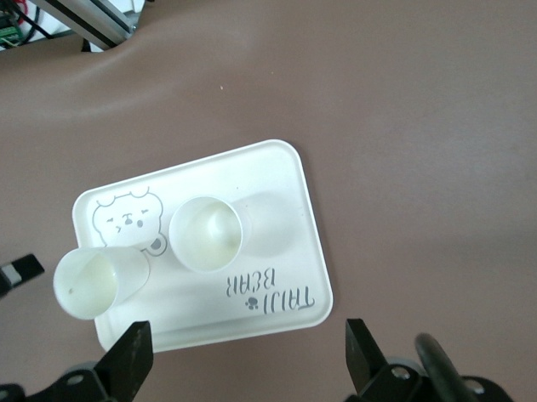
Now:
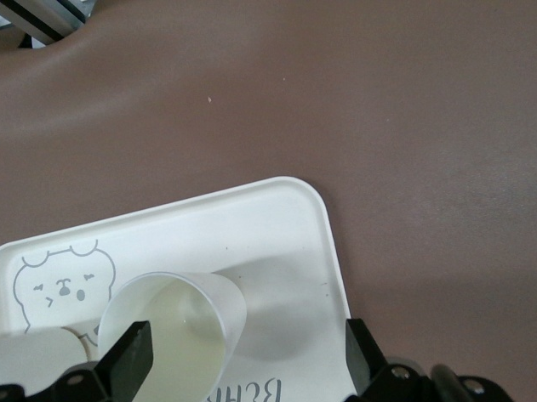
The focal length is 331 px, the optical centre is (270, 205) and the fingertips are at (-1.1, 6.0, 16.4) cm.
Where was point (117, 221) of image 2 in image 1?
[161, 173]
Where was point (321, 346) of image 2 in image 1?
[298, 247]
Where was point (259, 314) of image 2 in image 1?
[259, 228]
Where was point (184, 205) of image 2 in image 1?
[207, 160]
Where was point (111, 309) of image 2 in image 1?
[173, 221]
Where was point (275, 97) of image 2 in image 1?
[266, 85]
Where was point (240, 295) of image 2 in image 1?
[247, 218]
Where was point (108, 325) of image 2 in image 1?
[173, 227]
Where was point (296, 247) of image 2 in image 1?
[282, 186]
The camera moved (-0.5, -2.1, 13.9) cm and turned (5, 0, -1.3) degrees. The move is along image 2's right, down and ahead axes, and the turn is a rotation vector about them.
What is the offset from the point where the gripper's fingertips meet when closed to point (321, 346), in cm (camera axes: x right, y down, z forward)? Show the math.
In image 1: (298, 247)
Lens distortion: small
Corrected for the turn = (298, 247) rotated by (-5, 0, 1.3) degrees = (297, 277)
Shift in y = 277 - 346 = -69 px
Pixels from centre = 277 - 205 = 72 px
Depth = (focal length × move down - pixels from centre × move ahead) / shift = (331 × (-2.1) - 72 × 13.9) / (-69) = (-695.1 - 1000.8) / (-69) = -1695.9 / (-69) = 24.6 cm
Right of the camera = (x - centre x) × depth / focal length = (321 - 270) × 24.6 / 331 = 3.8 cm
Down from the camera = (y - centre y) × depth / focal length = (346 - 205) × 24.6 / 331 = 10.5 cm
From the fingertips = (right, down, depth) - fingertips = (3.8, 10.5, 24.6) - (-1.1, 6.0, 16.4) = (4.9, 4.5, 8.2) cm
Between the fingers? no
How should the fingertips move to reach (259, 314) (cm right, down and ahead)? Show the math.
In image 1: (259, 228)
Lens distortion: small
Corrected for the turn = (259, 228) rotated by (-5, 0, 1.3) degrees = (258, 257)
Shift in y = 257 - 314 = -57 px
Pixels from centre = 257 - 205 = 52 px
Depth = (focal length × move down - pixels from centre × move ahead) / shift = (331 × (-2.1) - 52 × 13.9) / (-57) = (-695.1 - 722.8) / (-57) = -1417.9 / (-57) = 24.9 cm
Right of the camera = (x - centre x) × depth / focal length = (259 - 270) × 24.9 / 331 = -0.8 cm
Down from the camera = (y - centre y) × depth / focal length = (314 - 205) × 24.9 / 331 = 8.2 cm
From the fingertips = (right, down, depth) - fingertips = (-0.8, 8.2, 24.9) - (-1.1, 6.0, 16.4) = (0.3, 2.2, 8.5) cm
Between the fingers? no
